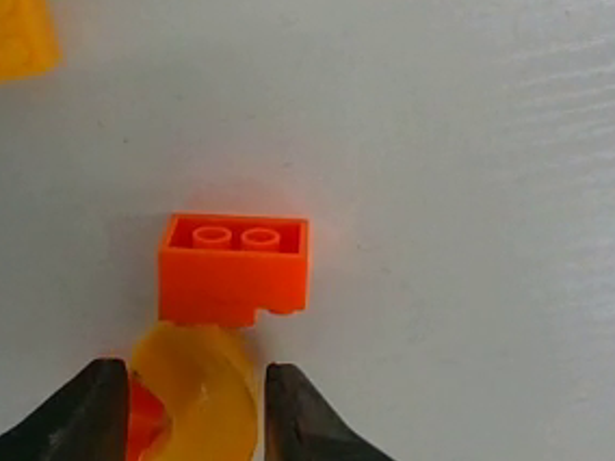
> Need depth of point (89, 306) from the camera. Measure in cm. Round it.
16 cm
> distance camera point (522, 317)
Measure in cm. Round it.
16 cm
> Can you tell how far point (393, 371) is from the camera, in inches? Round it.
6 in
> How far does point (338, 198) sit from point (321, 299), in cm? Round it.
2 cm
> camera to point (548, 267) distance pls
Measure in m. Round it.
0.15 m
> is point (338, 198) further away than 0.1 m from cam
Yes
